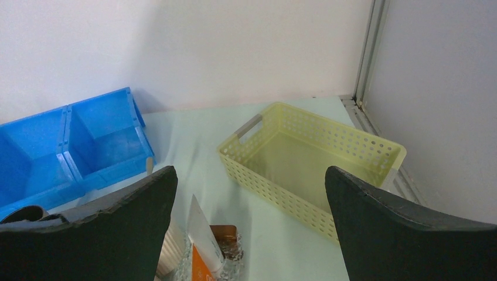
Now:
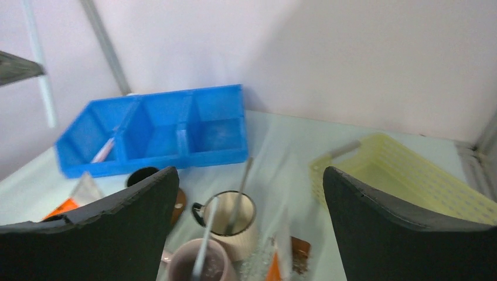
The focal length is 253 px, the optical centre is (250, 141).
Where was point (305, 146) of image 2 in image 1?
[213, 134]
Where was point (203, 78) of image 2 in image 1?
[82, 90]
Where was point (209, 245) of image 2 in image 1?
hidden
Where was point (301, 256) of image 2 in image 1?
[229, 241]
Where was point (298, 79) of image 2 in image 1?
[189, 69]
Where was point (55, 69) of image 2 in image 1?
out of view
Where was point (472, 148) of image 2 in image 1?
[352, 98]
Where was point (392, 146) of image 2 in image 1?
[290, 111]
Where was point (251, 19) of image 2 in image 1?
[118, 13]
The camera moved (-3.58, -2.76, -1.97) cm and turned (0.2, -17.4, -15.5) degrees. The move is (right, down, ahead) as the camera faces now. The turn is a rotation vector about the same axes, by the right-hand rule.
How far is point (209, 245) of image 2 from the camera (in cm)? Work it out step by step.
Same point in image 1: hidden, so can't triangulate
Estimated depth ≈ 39.5 cm
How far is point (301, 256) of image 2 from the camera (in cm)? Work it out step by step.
Same point in image 1: (229, 241)
Lens distortion: small
Without the rotation = (229, 241) rotated by (-0.2, 17.4, 15.5) degrees = (279, 244)
Shift in x = 279 - 301 = -22 px
Pixels from centre = 279 - 250 = 29 px
Depth = (focal length × move right - pixels from centre × move ahead) / shift = (253 × (-3.58) - 29 × (-1.97)) / (-22) = (-905.74 - (-57.13)) / (-22) = -848.61 / (-22) = 38.6 cm
